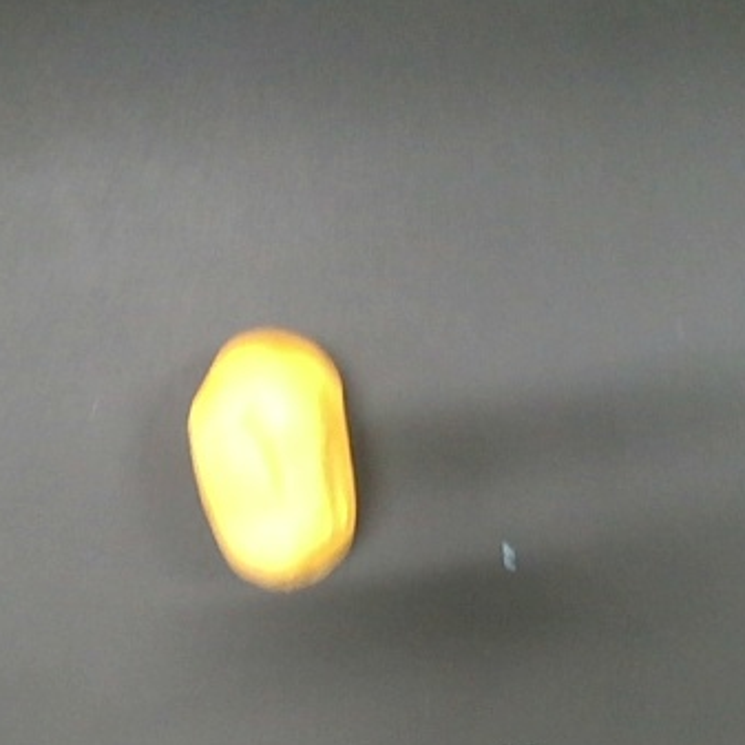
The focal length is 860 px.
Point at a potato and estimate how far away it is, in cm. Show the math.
Pixel: (273, 491)
Endpoints: (194, 471), (351, 448)
Size in pixels = sqrt((351 - 194)^2 + (471 - 448)^2) = 159 px
Real size: about 5.7 cm
Distance from the camera = focal length * real size / size in pixels = 860 * 5.7 / 159 = 30.8 cm
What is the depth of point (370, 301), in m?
0.34
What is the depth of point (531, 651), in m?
0.36
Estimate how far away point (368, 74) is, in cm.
32.1
